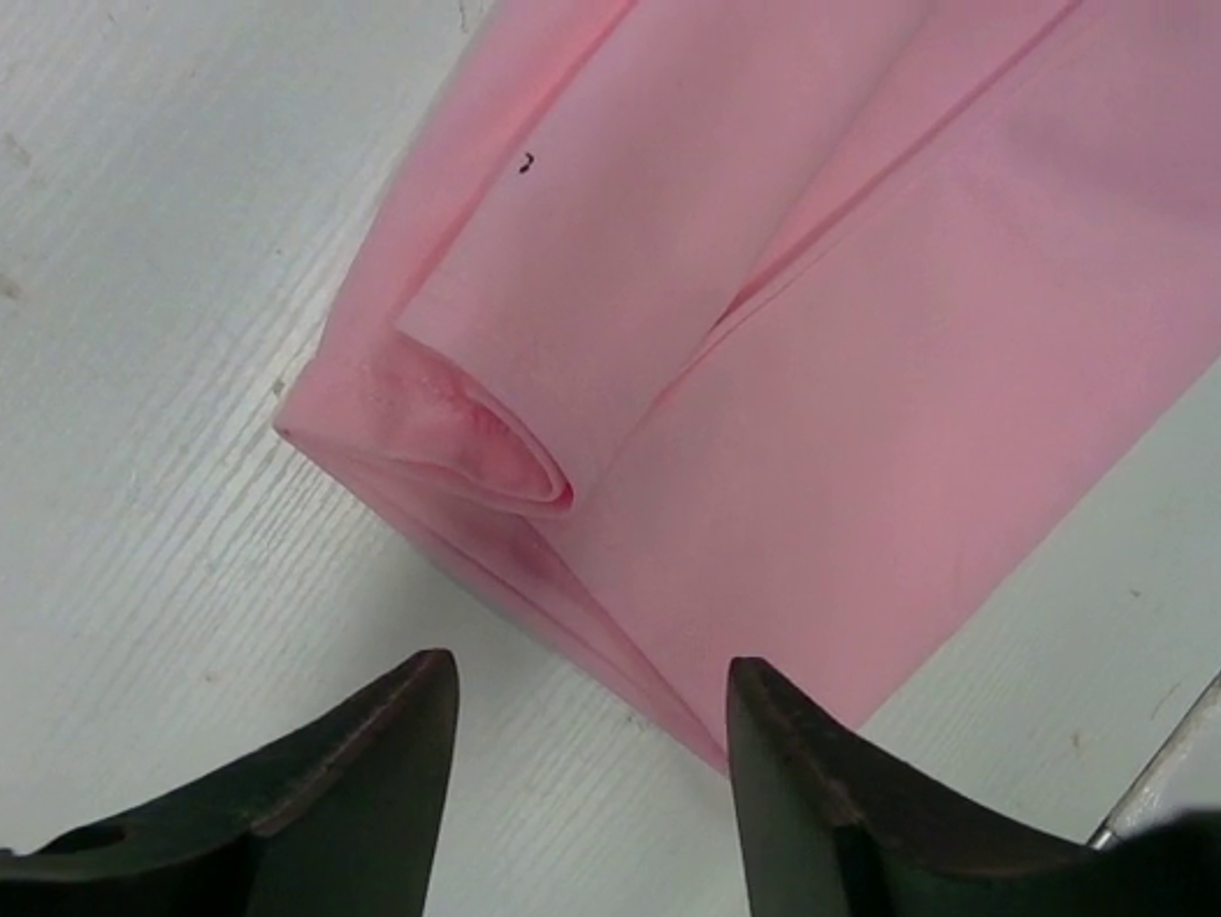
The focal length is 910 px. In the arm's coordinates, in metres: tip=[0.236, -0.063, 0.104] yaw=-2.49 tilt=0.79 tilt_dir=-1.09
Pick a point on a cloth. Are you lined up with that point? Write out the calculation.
Cloth: at (750, 314)
Going straight down, the gripper lands at: (545, 598)
Offset right in the picture ≈ 0.052 m
Offset up in the picture ≈ 0.073 m
Picture right, in the arm's axes = (cos(yaw), sin(yaw)) = (cos(-2.49), sin(-2.49)) = (-0.795, -0.606)
Picture up, in the arm's axes = (-sin(yaw), cos(yaw)) = (0.606, -0.795)
Move = offset right · picture right + offset up · picture up = 0.052 · (-0.795, -0.606) + 0.073 · (0.606, -0.795) = (0.003, -0.090) m
New position = tip + move = (0.236, -0.063) + (0.003, -0.090) = (0.239, -0.153) m
Length of the move = √(0.003² + (-0.090)²) = 0.090 m
Lined up (within 0.02 m)? 0.090 ≥ 0.02, so no
